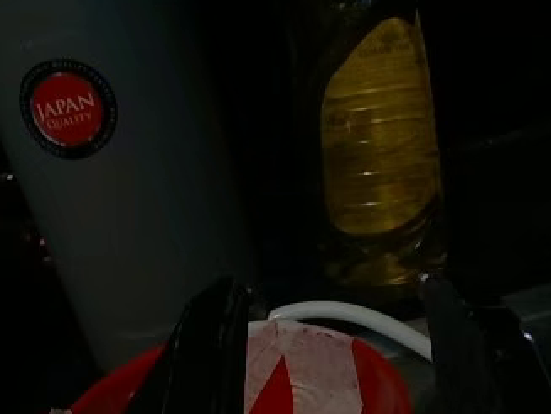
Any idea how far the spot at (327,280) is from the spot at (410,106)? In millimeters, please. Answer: 125 millimeters
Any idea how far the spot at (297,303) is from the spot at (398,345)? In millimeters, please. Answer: 65 millimeters
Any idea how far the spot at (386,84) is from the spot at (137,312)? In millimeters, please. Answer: 198 millimeters
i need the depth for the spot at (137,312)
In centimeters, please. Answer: 37.1 centimeters
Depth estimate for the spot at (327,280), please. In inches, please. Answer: 18.0 inches
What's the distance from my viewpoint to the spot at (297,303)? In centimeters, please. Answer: 41.9 centimeters
